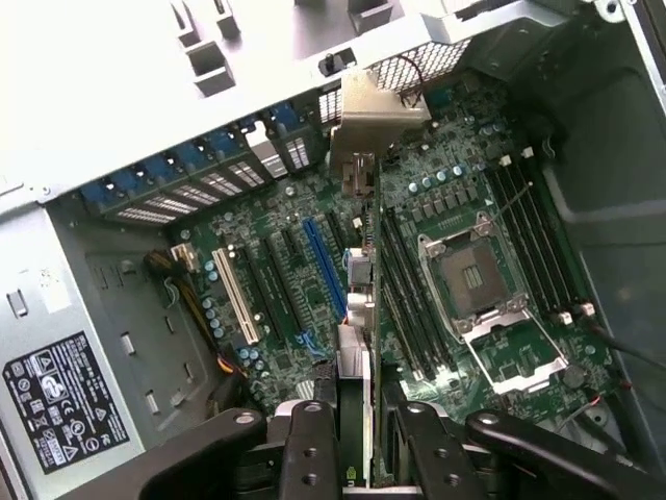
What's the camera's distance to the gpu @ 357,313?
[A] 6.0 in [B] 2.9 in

[A] 6.0 in

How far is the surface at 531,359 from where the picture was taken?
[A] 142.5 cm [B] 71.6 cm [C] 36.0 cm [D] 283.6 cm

[C] 36.0 cm

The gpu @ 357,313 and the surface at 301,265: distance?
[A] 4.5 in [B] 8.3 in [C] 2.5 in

[B] 8.3 in

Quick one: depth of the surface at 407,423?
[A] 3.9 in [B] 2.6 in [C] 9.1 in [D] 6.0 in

[A] 3.9 in

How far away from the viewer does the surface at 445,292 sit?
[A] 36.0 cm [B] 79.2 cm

[A] 36.0 cm

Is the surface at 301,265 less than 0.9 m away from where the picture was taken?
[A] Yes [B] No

[A] Yes

